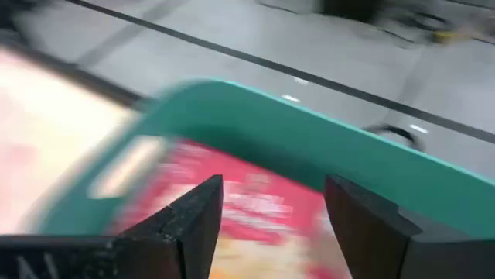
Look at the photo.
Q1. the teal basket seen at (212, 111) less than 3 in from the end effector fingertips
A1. No.

